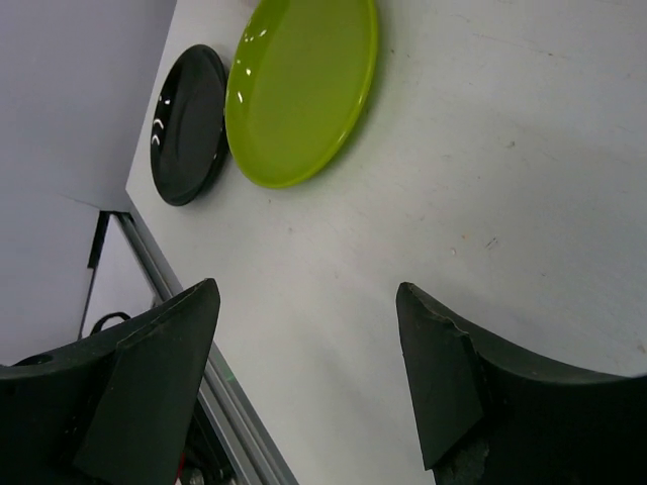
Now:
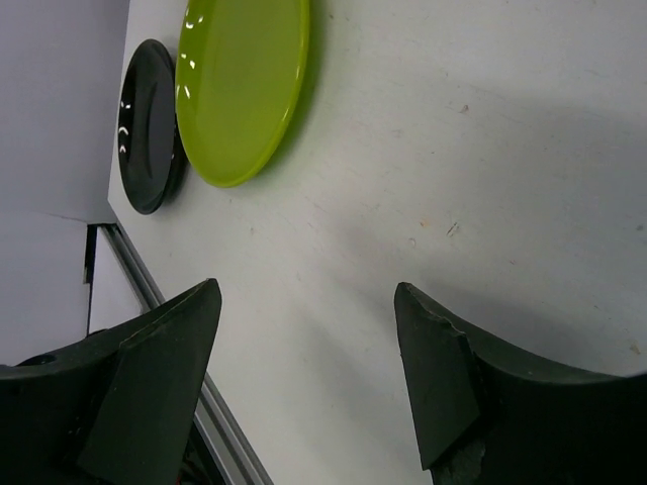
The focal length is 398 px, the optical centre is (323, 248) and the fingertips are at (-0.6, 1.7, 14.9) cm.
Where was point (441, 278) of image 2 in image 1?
[476, 285]
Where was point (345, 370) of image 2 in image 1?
[373, 364]
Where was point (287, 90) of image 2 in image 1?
[344, 110]
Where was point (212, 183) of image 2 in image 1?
[258, 183]
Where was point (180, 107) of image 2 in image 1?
[229, 110]
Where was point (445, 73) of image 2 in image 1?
[496, 113]
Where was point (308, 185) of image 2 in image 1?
[355, 194]
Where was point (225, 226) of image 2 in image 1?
[262, 225]
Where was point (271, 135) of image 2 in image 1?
[327, 148]
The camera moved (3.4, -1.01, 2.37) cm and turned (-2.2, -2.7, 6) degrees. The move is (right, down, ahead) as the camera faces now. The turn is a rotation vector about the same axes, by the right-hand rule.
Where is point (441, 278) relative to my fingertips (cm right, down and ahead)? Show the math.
In image 1: (476, 285)
Lens distortion: small
With the camera's turn undone = (476, 285) rotated by (2.2, 2.7, -6) degrees = (500, 253)
Parallax in x = 500 - 441 = 59 px
Pixels from centre = 500 - 323 = 177 px
Depth = (focal length · move right - pixels from centre · move ahead) / parallax = (398 · 3.4 - 177 · 2.37) / 59 = (1353.2 - 419.49) / 59 = 933.71 / 59 = 15.8 cm
Right of the camera = (x - centre x) · depth / focal length = (441 - 323) · 15.8 / 398 = 4.7 cm
Down from the camera = (y - centre y) · depth / focal length = (278 - 248) · 15.8 / 398 = 1.2 cm
Offset = (right, down, depth) - fingertips = (4.7, 1.2, 15.8) - (-0.6, 1.7, 14.9) = (5.3, -0.5, 0.9) cm
Between the fingers? no
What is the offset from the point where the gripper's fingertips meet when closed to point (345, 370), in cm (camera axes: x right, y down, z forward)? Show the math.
In image 1: (373, 364)
Lens distortion: small
With the camera's turn undone = (373, 364) rotated by (2.2, 2.7, -6) degrees = (403, 342)
Parallax in x = 403 - 345 = 58 px
Pixels from centre = 403 - 323 = 80 px
Depth = (focal length · move right - pixels from centre · move ahead) / parallax = (398 · 3.4 - 80 · 2.37) / 58 = (1353.2 - 189.6) / 58 = 1163.6 / 58 = 20.1 cm
Right of the camera = (x - centre x) · depth / focal length = (345 - 323) · 20.1 / 398 = 1.1 cm
Down from the camera = (y - centre y) · depth / focal length = (370 - 248) · 20.1 / 398 = 6.2 cm
Offset = (right, down, depth) - fingertips = (1.1, 6.2, 20.1) - (-0.6, 1.7, 14.9) = (1.7, 4.5, 5.2) cm
Between the fingers? no
